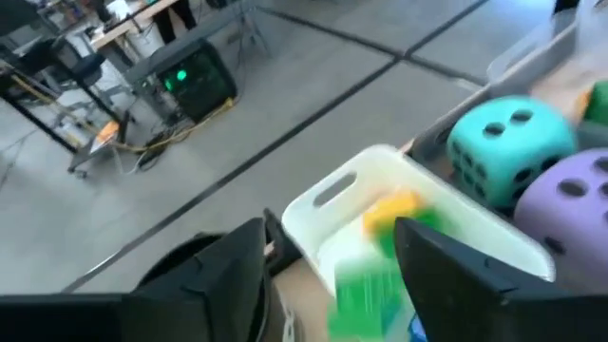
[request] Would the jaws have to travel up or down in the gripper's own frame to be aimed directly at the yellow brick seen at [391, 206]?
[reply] In the gripper frame, the vertical direction toward the yellow brick seen at [391, 206] is down.
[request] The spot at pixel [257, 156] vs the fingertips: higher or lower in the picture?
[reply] In the picture, the spot at pixel [257, 156] appears higher than the fingertips.
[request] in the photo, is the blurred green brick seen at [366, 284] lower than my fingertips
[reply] Yes.
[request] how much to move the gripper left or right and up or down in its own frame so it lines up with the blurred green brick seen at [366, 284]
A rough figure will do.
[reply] To center the blurred green brick seen at [366, 284] on the tool axis, the gripper moves 4 centimeters to the right and 13 centimeters down.
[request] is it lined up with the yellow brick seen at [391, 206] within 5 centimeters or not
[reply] No.
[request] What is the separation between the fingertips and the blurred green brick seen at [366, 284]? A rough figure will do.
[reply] The fingertips are 19 centimeters from the blurred green brick seen at [366, 284].
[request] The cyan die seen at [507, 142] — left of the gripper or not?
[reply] No.
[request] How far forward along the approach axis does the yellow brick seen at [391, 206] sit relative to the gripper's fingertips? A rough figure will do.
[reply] Approx. 20 centimeters.
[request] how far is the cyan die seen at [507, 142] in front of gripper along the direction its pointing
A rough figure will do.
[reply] Roughly 17 centimeters.
